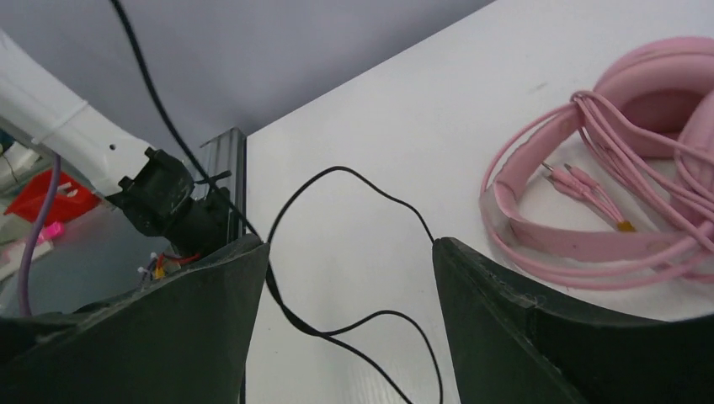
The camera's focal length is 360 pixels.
**Seen from the wrist camera, if a straight sideways move brings the gripper against the ear cup seen at (655, 84), which side of the ear cup seen at (655, 84), left or right, stays untouched?
A: right
B: left**
A

**After flipping this image so top swaps with bottom, is the ear cup seen at (655, 84) on the right or left?
A: left
B: right**
B

